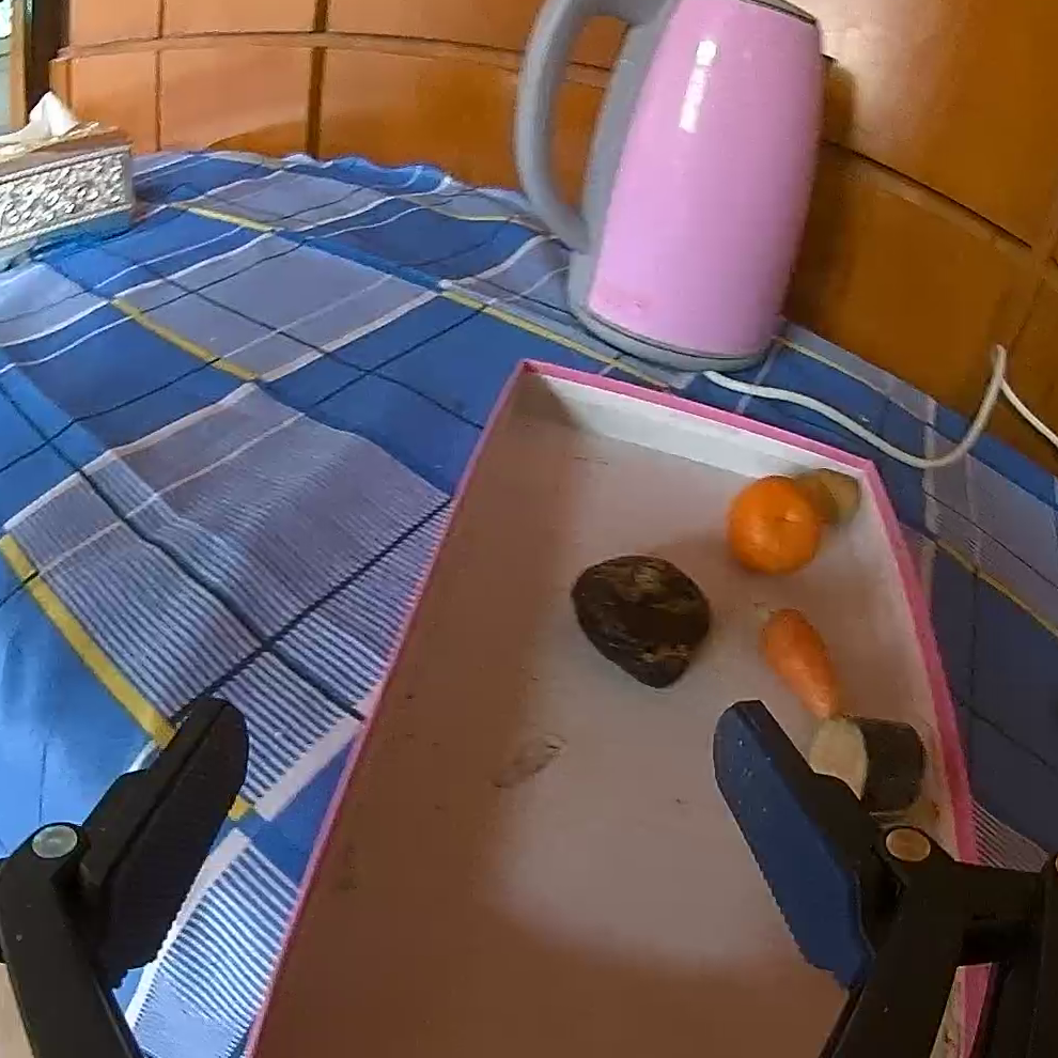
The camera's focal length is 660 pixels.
If the pink kettle were pushed to the dark round fruit at [640, 616], would it move closer to the viewer or farther from the viewer? closer
When the dark round fruit at [640, 616] is moved to the dark-skinned chunk, does it go right or left in the photo? right
Which side of the image would the pink-rimmed tray at [430, 605] move toward on its way to the dark-skinned chunk, the left or the right? right
When the dark round fruit at [640, 616] is moved to the patterned tissue box at [42, 195], is the motion up or down in the image? up
Versus the pink kettle, is the pink-rimmed tray at [430, 605] further right or further left in the image? left
Does the small carrot lie closer to the camera than the pink kettle, or farther from it? closer
On the image's horizontal axis, does the patterned tissue box at [42, 195] fall left or right of the dark round fruit at [640, 616]? left
Up or down in the image: which way must the pink-rimmed tray at [430, 605] move to reach the patterned tissue box at [42, 195]? up
